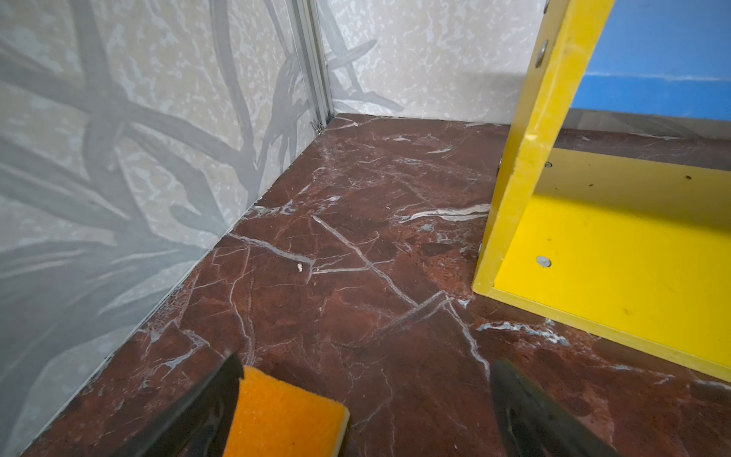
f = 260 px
(1) Estimate the camera's range to the point at column 659, row 291. In cm, please.
Solution: about 17.1 cm
(2) How distant is the point at column 375, row 139 from the point at column 409, row 403, in cm?
Solution: about 30.3 cm
(3) I want to know how far the point at column 476, row 333 is from the camera. In cm, please.
Solution: about 17.6 cm
